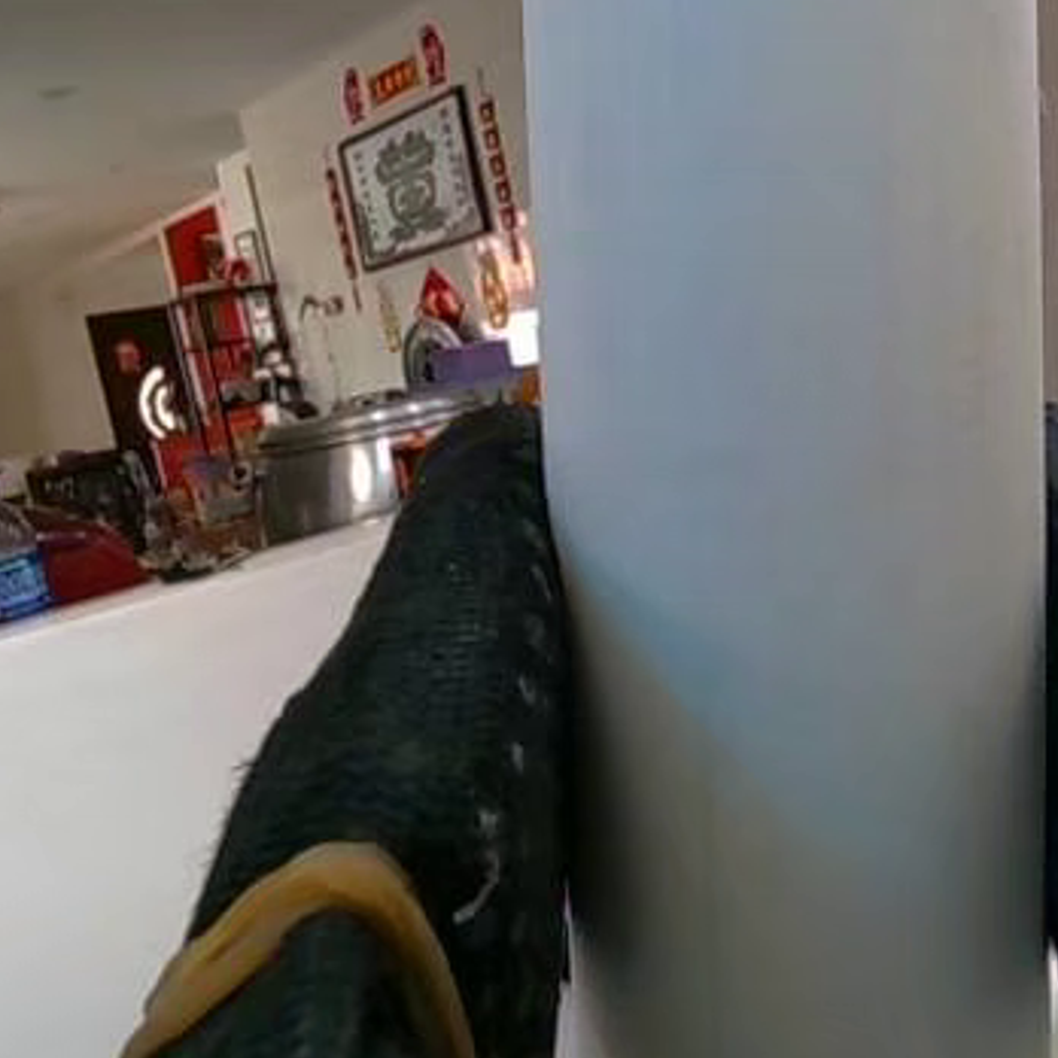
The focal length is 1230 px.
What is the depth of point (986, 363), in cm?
6.9
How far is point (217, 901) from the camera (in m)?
0.060
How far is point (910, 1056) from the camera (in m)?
0.073
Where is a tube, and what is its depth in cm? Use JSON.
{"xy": [776, 326], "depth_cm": 6.6}
